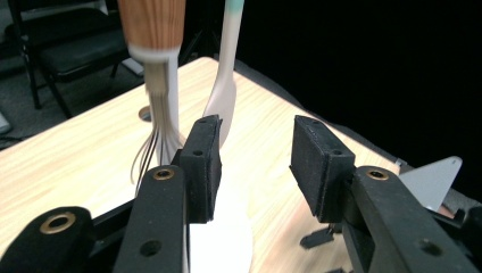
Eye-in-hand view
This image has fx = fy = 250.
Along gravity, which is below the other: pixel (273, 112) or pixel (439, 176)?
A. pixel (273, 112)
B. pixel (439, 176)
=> A
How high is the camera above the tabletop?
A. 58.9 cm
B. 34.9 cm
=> B
